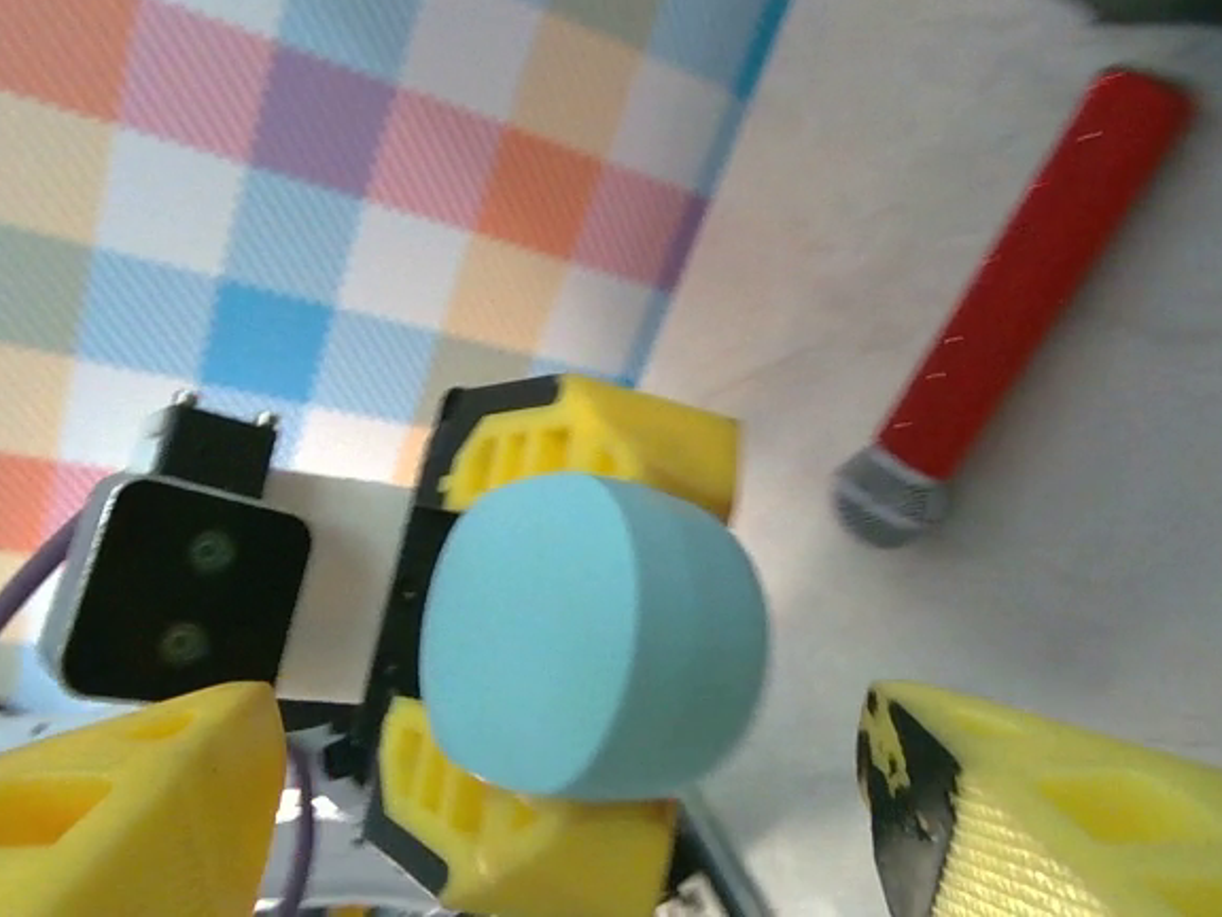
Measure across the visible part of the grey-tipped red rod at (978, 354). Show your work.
Real span ≈ 22.4 cm
Edge pixels: (860, 536), (1157, 79)
Apparent span = √((1157 - 860)² + (536 - 79)²) = 545 px
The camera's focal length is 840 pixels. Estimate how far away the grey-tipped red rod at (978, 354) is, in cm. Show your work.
Depth = focal length · real span / apparent span = 840 · 22.4 / 545 = 34.5 cm
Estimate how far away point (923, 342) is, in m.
0.441
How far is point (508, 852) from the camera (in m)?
0.115
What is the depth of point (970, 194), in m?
0.433
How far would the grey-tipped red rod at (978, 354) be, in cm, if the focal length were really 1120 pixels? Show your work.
Depth = focal length · real span / apparent span = 1120 · 22.4 / 545 = 46.0 cm
